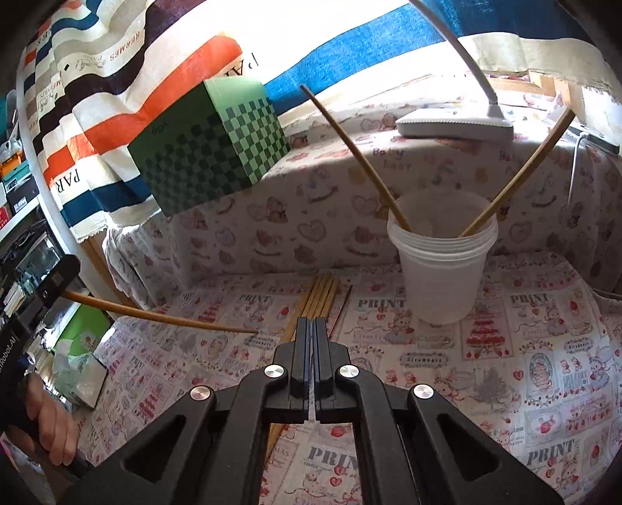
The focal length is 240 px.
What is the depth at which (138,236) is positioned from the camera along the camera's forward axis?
1.345 ft

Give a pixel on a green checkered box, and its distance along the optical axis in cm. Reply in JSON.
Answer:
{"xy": [210, 148], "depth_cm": 22.0}

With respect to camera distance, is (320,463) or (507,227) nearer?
(320,463)

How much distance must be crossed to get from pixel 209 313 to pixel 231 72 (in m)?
0.40

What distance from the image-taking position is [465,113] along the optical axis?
17.1 centimetres

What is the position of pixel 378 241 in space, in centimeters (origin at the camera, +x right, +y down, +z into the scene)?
(8.0, -2.4, 27.6)

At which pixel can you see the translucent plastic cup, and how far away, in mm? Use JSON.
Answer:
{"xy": [442, 269], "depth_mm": 157}

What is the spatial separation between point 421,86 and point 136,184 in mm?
498

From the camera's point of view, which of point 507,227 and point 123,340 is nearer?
point 507,227

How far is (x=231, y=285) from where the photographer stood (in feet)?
1.21

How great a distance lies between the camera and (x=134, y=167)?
319 mm

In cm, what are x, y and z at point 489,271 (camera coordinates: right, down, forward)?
(21.1, 1.1, 22.5)

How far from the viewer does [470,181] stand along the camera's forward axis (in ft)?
0.63

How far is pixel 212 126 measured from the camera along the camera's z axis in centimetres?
20.1

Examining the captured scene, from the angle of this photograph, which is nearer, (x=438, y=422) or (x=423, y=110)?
(x=438, y=422)

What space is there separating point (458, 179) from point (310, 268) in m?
0.22

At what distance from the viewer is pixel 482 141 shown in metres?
0.16

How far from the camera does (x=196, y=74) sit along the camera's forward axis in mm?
254

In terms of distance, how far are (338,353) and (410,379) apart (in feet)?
0.41

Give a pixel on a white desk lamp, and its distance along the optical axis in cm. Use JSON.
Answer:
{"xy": [455, 124], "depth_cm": 16.7}
